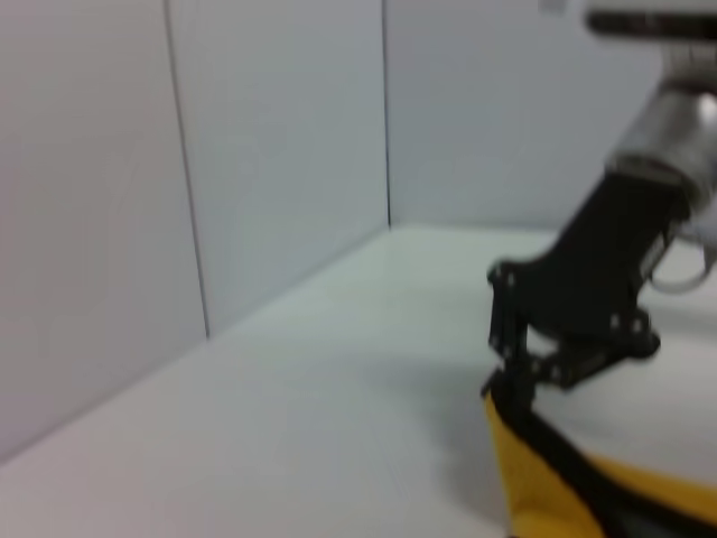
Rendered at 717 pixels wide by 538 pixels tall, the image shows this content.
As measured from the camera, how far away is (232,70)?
0.567m

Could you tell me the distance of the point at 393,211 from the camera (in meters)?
0.918

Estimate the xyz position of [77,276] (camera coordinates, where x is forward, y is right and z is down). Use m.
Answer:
(0.454, -0.180, 0.003)

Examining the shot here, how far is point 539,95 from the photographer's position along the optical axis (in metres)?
0.823

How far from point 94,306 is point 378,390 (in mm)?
205

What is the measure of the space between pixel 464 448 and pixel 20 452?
0.276 m

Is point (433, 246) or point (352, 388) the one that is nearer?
point (352, 388)

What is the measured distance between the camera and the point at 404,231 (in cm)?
87.1

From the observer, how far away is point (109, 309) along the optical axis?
48.3 cm

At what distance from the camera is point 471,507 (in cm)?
36.9

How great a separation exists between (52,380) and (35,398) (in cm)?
1.5

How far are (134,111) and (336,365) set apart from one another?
0.777 feet

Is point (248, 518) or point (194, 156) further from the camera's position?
point (194, 156)

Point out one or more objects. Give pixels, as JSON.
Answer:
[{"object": "yellow cloth", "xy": [539, 483]}]

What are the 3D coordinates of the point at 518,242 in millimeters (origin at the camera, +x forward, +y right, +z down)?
(804, 196, -35)

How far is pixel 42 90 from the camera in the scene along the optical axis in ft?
1.331

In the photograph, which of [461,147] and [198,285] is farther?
[461,147]

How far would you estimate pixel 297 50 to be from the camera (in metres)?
0.659
